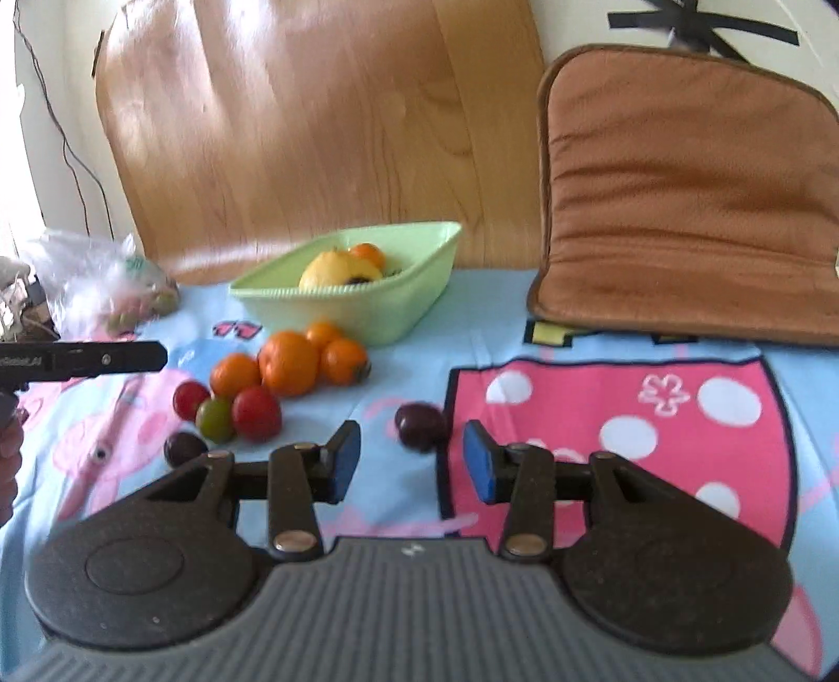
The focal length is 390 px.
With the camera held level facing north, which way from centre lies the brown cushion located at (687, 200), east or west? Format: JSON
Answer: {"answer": "east"}
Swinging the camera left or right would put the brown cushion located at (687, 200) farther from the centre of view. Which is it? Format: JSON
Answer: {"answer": "left"}
